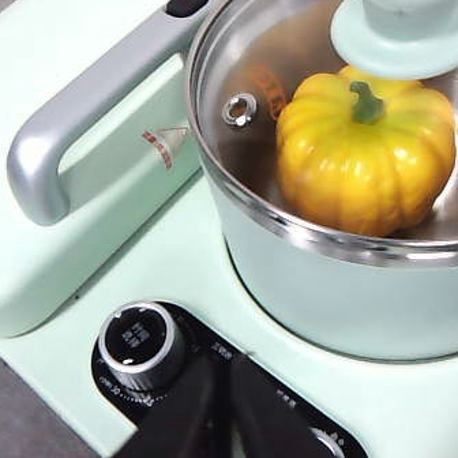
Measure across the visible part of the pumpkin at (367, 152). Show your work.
Real size ≈ 7.5 cm
Opposite edges: (278, 133), (450, 171)
Size in the image = √((450 - 278)² + (171 - 133)²) = 176 px
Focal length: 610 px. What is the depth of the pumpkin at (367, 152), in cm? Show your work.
Distance = focal length · real size / size in the image = 610 · 7.5 / 176 = 26.0 cm
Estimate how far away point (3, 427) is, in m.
0.324
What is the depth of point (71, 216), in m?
0.280
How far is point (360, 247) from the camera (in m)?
0.188
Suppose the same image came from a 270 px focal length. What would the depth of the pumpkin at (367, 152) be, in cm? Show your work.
Distance = focal length · real size / size in the image = 270 · 7.5 / 176 = 11.5 cm
